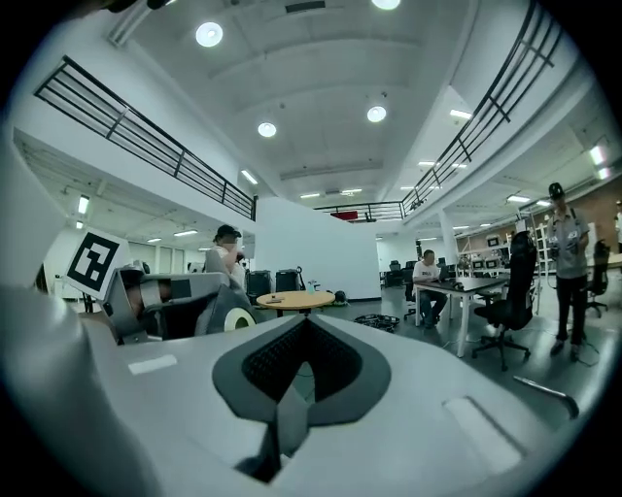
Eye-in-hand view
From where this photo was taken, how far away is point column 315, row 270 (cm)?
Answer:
Around 401.1 cm.
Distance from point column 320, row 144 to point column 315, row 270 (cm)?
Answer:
Around 441.6 cm.
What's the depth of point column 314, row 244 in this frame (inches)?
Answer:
Around 162.6 in.
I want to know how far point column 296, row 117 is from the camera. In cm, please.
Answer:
Around 366.4 cm.
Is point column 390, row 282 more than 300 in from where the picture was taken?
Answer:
No.
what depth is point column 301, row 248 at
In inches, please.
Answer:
Around 163.4 in.
